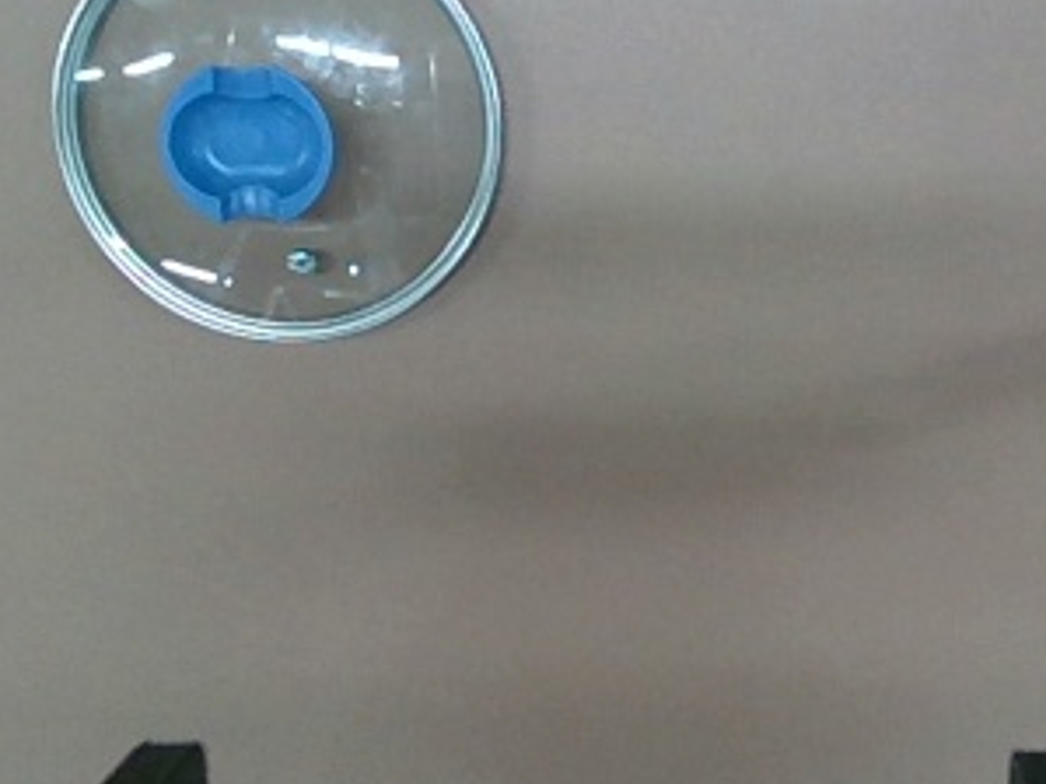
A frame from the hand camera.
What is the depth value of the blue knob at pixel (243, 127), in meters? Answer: 0.476
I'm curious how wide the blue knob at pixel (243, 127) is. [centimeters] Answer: 5.9
